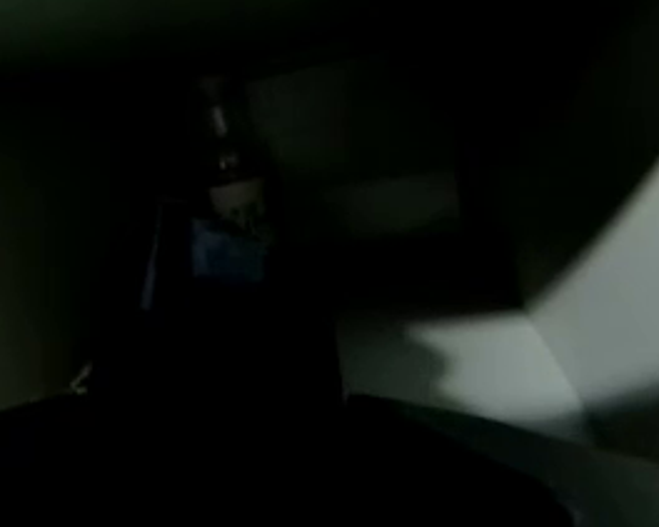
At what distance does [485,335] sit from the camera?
0.220m

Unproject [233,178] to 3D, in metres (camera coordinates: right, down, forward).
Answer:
(-0.084, -0.076, 0.323)

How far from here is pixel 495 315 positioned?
23.7cm

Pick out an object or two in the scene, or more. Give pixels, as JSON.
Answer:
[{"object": "umbrella", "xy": [225, 256]}]

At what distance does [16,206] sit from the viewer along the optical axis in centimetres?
17.0

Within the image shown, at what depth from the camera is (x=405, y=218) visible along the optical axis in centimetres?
37.2

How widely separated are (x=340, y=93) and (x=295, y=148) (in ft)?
0.229

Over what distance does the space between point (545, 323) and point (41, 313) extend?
0.291 m

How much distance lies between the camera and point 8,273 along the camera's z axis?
0.163 metres

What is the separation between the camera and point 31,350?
0.174 metres

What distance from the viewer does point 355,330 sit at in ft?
0.803

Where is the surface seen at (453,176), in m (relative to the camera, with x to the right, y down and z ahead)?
(0.119, -0.080, 0.358)

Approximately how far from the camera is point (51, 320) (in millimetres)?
192
